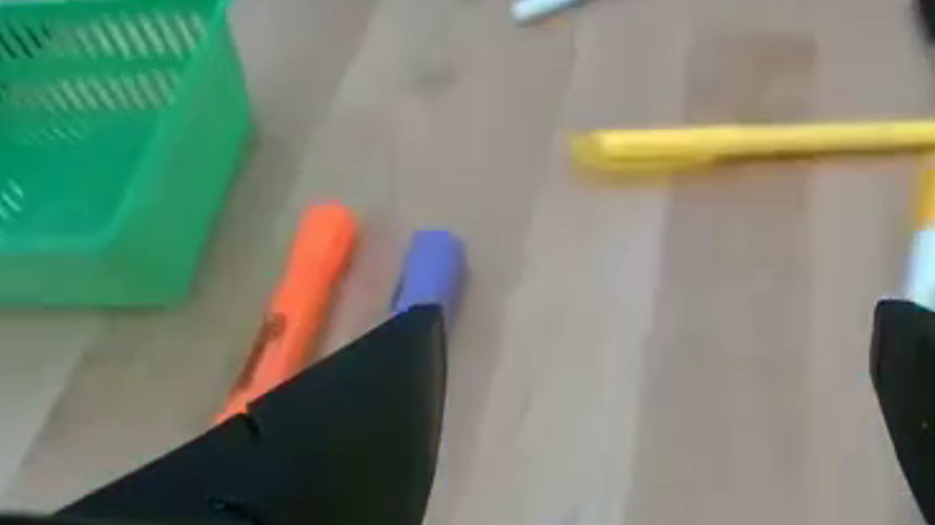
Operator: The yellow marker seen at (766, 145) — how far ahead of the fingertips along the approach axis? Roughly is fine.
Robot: 18 centimetres.
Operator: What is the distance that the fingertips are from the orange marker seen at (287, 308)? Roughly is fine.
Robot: 18 centimetres.
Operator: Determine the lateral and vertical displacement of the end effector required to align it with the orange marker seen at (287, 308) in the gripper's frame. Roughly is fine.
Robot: Left by 10 centimetres and down by 7 centimetres.
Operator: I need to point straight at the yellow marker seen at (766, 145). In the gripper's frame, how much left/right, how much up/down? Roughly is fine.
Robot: Right by 5 centimetres and down by 3 centimetres.
